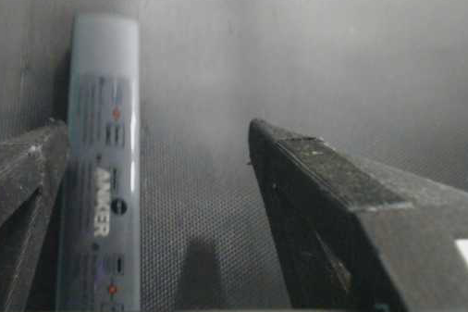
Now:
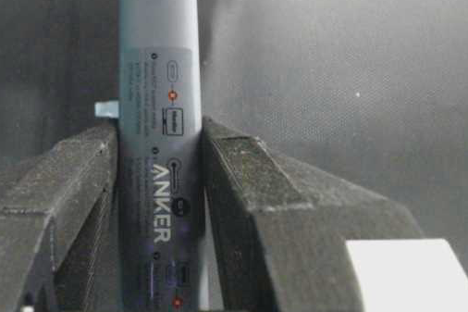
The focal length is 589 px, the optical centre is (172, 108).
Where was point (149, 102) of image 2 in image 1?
moved
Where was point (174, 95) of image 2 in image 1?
moved
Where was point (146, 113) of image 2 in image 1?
moved
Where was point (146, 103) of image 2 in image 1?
moved
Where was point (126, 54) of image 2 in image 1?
moved
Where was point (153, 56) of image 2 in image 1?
moved
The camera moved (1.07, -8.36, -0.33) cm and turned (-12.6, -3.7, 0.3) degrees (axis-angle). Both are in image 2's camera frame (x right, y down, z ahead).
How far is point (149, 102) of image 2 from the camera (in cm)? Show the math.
In image 1: it moved, so can't triangulate
Depth ≈ 14.6 cm
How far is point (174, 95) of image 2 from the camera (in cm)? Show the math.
In image 1: it moved, so can't triangulate
Depth ≈ 14.7 cm
